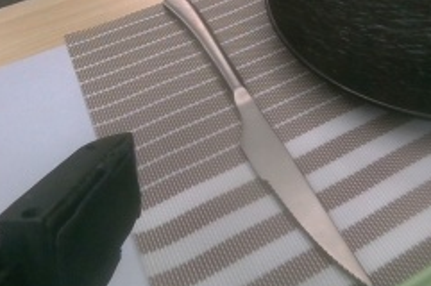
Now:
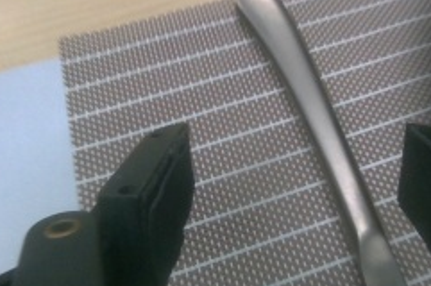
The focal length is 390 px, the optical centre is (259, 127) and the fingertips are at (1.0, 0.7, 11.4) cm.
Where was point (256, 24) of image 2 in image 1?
[175, 11]
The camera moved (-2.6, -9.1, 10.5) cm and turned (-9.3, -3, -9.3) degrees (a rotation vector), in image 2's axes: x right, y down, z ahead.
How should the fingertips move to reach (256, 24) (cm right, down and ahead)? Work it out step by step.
In image 1: (175, 11)
Lens distortion: small
Corrected for the turn = (175, 11) rotated by (9.3, 3, 9.3) degrees = (217, -72)
Parallax in y = -72 - 24 = -96 px
Pixels from centre = -72 - 127 = -199 px
Depth = (focal length * move down - pixels from centre * move ahead) / parallax = (390 * (-9.1) - (-199) * 10.5) / (-96) = (-3549 - (-2089.5)) / (-96) = -1459.5 / (-96) = 15.2 cm
Right of the camera = (x - centre x) * depth / focal length = (256 - 259) * 15.2 / 390 = -0.1 cm
Down from the camera = (y - centre y) * depth / focal length = (24 - 127) * 15.2 / 390 = -4.0 cm
From the fingertips = (right, down, depth) - fingertips = (-0.1, -4.0, 15.2) - (1.0, 0.7, 11.4) = (-1.1, -4.7, 3.8) cm
Between the fingers? no
